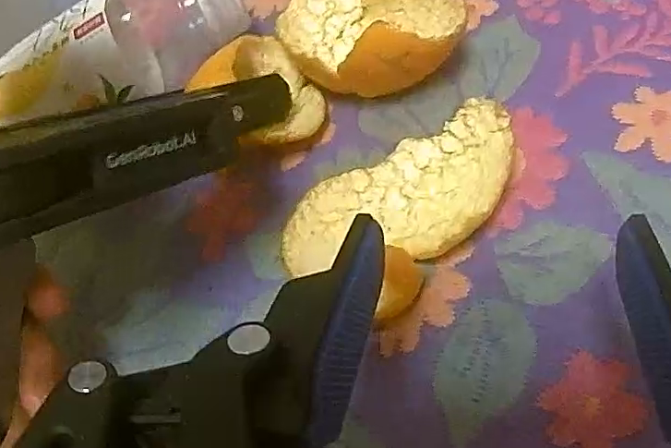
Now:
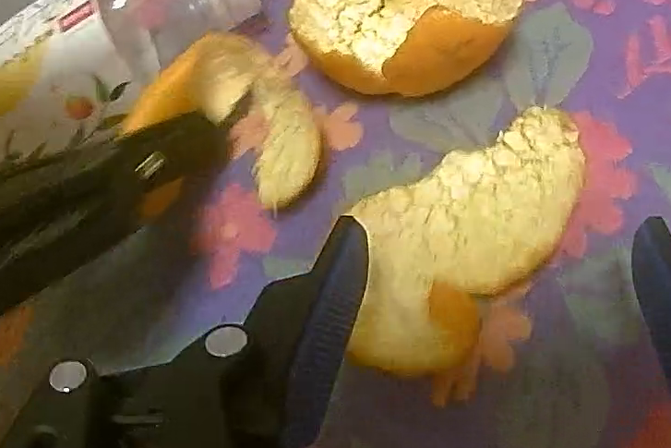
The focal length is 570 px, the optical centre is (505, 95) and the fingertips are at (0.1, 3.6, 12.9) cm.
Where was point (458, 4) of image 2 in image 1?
[402, 20]
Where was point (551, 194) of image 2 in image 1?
[487, 173]
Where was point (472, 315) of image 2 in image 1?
[416, 278]
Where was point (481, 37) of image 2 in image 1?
[419, 49]
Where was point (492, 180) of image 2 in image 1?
[439, 164]
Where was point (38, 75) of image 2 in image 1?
[54, 76]
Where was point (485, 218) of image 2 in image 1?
[432, 197]
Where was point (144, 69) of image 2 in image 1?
[148, 76]
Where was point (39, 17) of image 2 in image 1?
[56, 29]
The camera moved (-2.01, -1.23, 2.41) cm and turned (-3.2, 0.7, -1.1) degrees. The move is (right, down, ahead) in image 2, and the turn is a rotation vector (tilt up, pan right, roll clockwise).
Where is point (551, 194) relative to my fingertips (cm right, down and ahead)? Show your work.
In image 1: (487, 173)
Lens distortion: small
Without the rotation = (487, 173) rotated by (3.2, -0.7, 1.1) degrees = (479, 140)
Shift in x = 479 - 551 = -72 px
Pixels from centre = 479 - 505 = -26 px
Depth = (focal length * move right - pixels from centre * move ahead) / shift = (570 * (-2.01) - (-26) * 2.41) / (-72) = (-1145.7 - (-62.66)) / (-72) = -1083.04 / (-72) = 15.0 cm
Right of the camera = (x - centre x) * depth / focal length = (551 - 505) * 15.0 / 570 = 1.2 cm
Down from the camera = (y - centre y) * depth / focal length = (194 - 95) * 15.0 / 570 = 2.6 cm
From the fingertips = (right, down, depth) - fingertips = (1.2, 2.6, 15.0) - (0.1, 3.6, 12.9) = (1.1, -1.0, 2.1) cm
Would closing now pinch that exact spot? no
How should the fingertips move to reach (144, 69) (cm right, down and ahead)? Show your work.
In image 1: (148, 76)
Lens distortion: noticeable, but triangulation still works here
Without the rotation = (148, 76) rotated by (3.2, -0.7, 1.1) degrees = (138, 37)
Shift in y = 37 - 69 = -32 px
Pixels from centre = 37 - 95 = -58 px
Depth = (focal length * move down - pixels from centre * move ahead) / shift = (570 * (-1.23) - (-58) * 2.41) / (-32) = (-701.1 - (-139.78)) / (-32) = -561.32 / (-32) = 17.5 cm
Right of the camera: about -13.0 cm
Down from the camera: about -0.9 cm
From the fingertips = (right, down, depth) - fingertips = (-13.0, -0.9, 17.5) - (0.1, 3.6, 12.9) = (-13.1, -4.5, 4.6) cm
Would closing now pinch that exact spot? no
